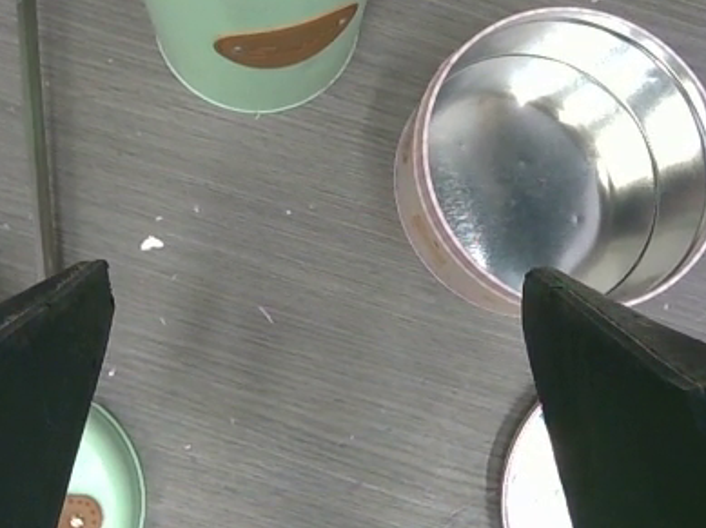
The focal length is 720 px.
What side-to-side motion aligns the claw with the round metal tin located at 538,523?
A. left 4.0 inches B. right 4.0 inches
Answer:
B. right 4.0 inches
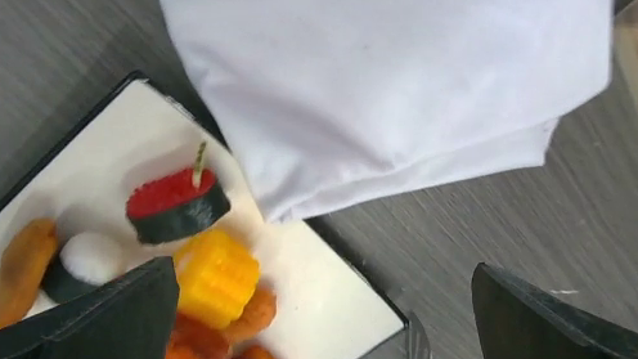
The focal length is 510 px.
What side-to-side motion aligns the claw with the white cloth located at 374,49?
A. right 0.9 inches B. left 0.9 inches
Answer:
A. right 0.9 inches
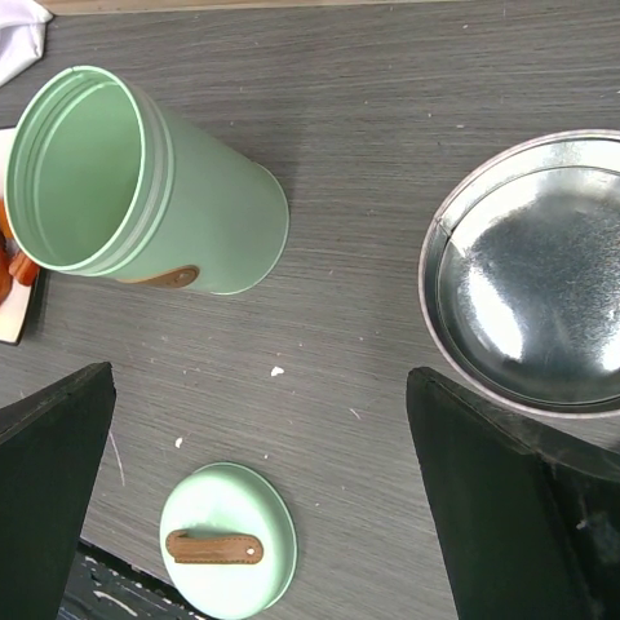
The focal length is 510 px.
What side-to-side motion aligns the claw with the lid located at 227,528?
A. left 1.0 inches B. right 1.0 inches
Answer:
A. left 1.0 inches
